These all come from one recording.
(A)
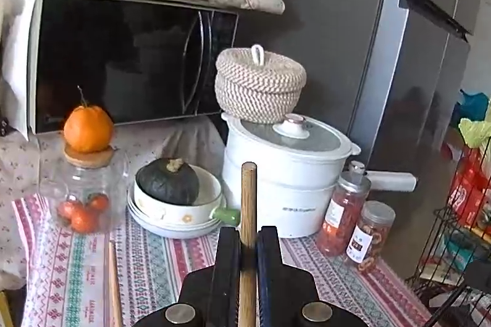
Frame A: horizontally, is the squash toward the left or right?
left

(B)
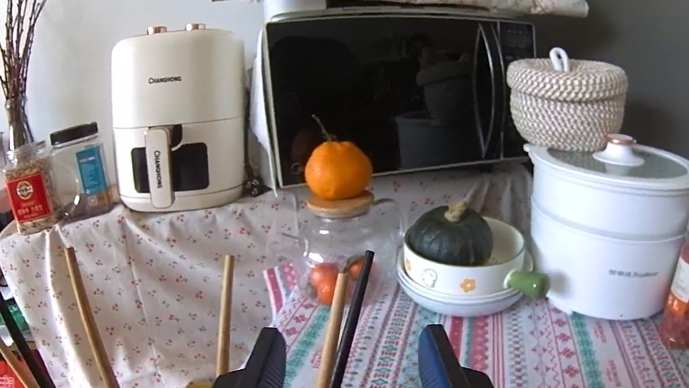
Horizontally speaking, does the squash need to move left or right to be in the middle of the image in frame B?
left

